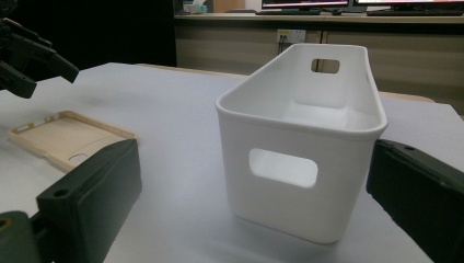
Prompt: quick one: does the beige case located at (x=68, y=136) move right or left to get to the white bin located at (x=290, y=191)?
Response: right

Prompt: If the robot picked up the beige case located at (x=68, y=136) and carried it to the white bin located at (x=290, y=191), would that object end up farther from the camera or closer to it than where it started?
Response: closer

Prompt: Would the gripper, opening to 4.6 centimetres, be too small for the white bin located at (x=290, y=191)? (yes/no)
Response: yes

Prompt: If the white bin located at (x=290, y=191) were slid to the beige case located at (x=68, y=136), which way would it move in the image, down or up?
Response: up

